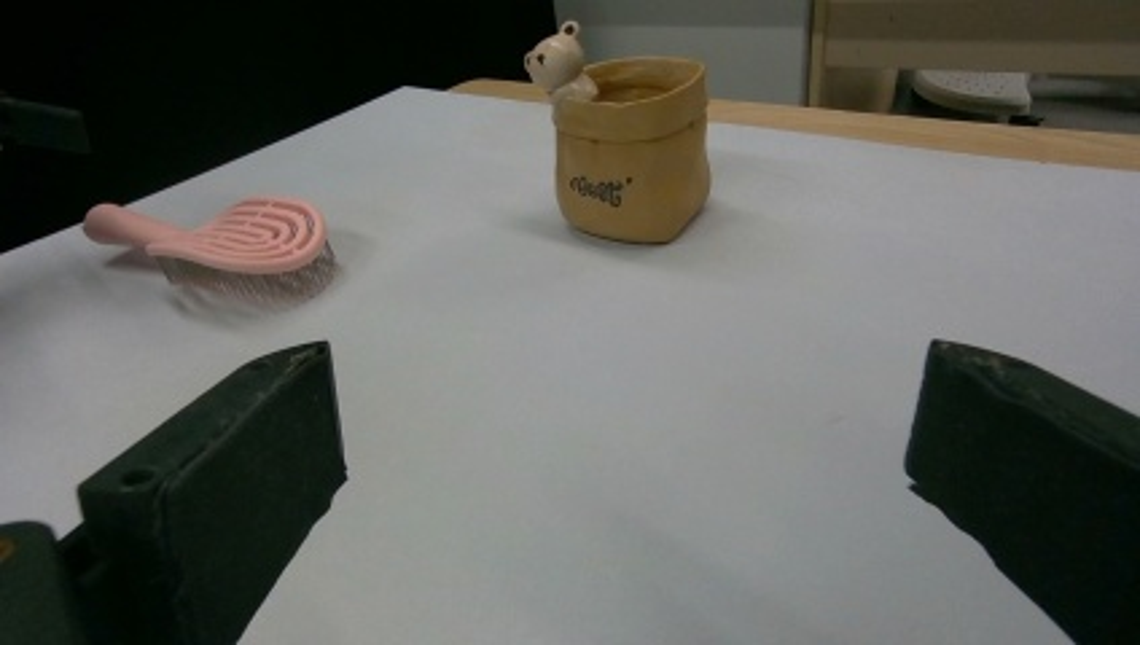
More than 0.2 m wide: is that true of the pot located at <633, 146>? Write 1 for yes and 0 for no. 0
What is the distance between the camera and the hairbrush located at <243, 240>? ~34 cm
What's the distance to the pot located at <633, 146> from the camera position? ~28 cm
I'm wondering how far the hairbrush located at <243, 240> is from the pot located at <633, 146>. ~23 cm
